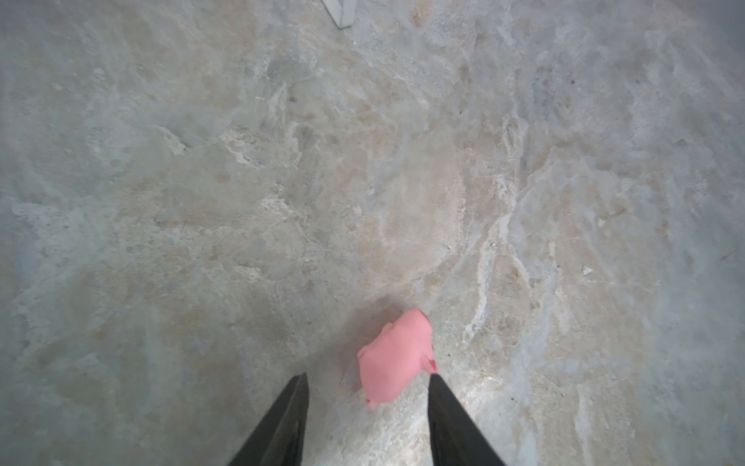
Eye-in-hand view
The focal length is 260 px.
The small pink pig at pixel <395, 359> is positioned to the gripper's right.
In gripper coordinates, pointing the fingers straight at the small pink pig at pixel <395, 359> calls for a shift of 1 cm right and 2 cm down.
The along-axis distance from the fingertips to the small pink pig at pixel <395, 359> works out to 3 cm.
